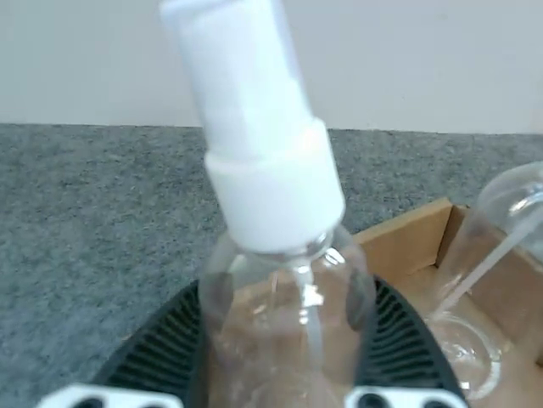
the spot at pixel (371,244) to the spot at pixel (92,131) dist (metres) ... 0.224
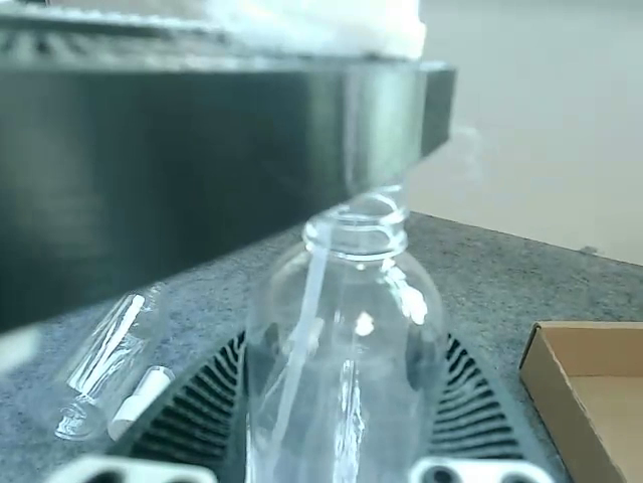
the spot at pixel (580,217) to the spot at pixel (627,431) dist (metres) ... 0.216
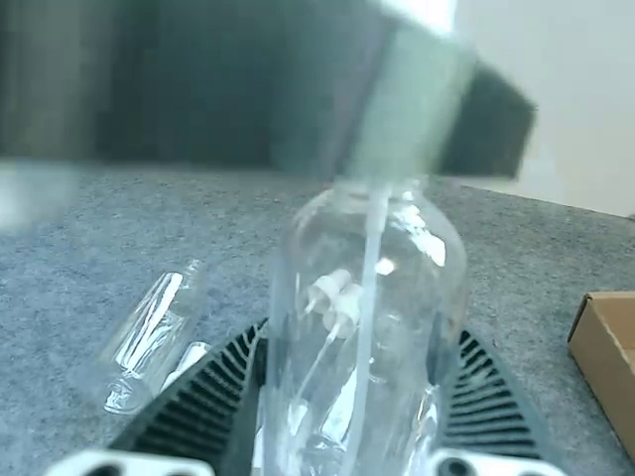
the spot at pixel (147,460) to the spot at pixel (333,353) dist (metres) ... 0.051
